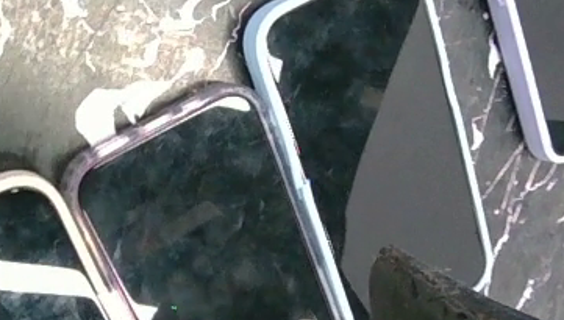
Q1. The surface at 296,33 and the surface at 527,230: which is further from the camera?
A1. The surface at 527,230.

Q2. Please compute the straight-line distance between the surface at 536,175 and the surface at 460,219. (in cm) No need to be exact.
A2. Approx. 6 centimeters.

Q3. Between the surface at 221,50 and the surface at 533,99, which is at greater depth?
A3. The surface at 533,99.

